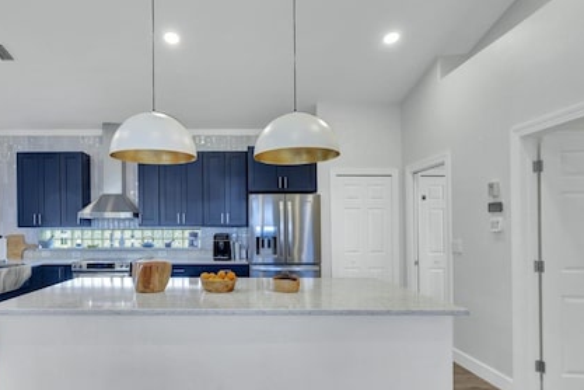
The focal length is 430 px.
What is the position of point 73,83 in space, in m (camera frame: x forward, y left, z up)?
(4.49, 2.38, 1.21)

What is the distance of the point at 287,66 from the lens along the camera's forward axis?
4.58 meters

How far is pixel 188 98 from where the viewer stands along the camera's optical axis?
16.4ft

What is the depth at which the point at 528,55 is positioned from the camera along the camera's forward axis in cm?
338

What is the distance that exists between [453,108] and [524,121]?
0.95 m

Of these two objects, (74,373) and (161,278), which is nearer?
(74,373)

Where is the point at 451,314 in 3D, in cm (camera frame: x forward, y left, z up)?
(218, -76, -59)

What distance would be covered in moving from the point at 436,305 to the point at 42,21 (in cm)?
383

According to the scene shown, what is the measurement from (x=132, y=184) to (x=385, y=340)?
4.16 metres

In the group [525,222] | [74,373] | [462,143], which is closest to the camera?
[74,373]

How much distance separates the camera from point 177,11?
146 inches

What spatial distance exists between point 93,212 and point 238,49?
8.45ft

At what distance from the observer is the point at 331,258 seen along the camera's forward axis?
16.8ft

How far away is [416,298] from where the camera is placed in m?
2.45

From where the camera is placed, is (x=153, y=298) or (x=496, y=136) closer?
(x=153, y=298)

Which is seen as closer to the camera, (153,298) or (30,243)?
(153,298)

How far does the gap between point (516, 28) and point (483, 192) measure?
1.23m

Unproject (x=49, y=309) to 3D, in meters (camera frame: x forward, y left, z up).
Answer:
(1.87, 1.15, -0.54)

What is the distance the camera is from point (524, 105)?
11.1 ft

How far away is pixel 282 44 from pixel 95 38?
1.75 metres

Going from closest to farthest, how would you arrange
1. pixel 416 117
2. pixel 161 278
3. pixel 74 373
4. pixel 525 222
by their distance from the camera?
1. pixel 74 373
2. pixel 161 278
3. pixel 525 222
4. pixel 416 117

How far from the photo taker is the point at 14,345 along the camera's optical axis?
6.47ft

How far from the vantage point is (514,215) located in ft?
11.1
